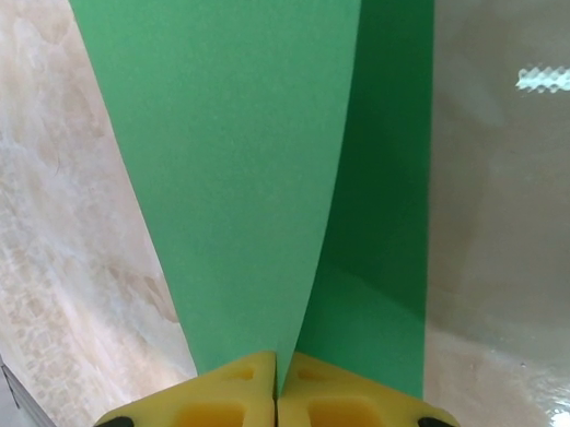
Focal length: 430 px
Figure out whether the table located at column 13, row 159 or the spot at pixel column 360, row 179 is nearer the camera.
the spot at pixel column 360, row 179
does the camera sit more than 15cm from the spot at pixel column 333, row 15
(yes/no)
no
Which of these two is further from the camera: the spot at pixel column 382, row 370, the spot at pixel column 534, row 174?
the spot at pixel column 382, row 370
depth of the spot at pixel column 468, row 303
9.3cm
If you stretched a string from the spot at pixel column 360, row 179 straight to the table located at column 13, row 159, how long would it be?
25.2cm
